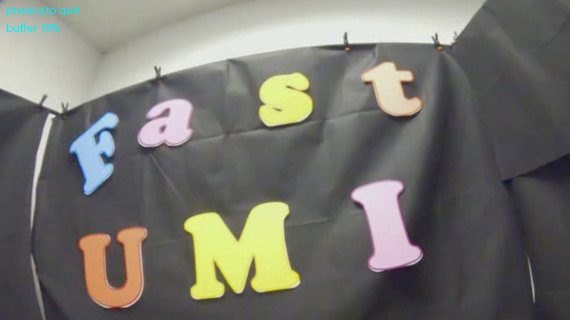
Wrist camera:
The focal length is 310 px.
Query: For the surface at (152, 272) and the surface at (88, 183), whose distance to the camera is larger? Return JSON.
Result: {"estimate": "surface at (88, 183)"}
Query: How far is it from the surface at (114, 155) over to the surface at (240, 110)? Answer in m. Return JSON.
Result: {"estimate_m": 0.535}
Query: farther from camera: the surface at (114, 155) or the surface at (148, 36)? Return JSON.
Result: {"estimate": "surface at (148, 36)"}
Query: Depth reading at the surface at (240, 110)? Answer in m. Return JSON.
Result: {"estimate_m": 1.128}
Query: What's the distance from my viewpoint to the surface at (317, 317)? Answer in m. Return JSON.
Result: {"estimate_m": 0.757}
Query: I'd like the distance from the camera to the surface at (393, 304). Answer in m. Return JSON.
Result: {"estimate_m": 0.744}
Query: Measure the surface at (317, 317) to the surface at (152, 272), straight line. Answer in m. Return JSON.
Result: {"estimate_m": 0.568}
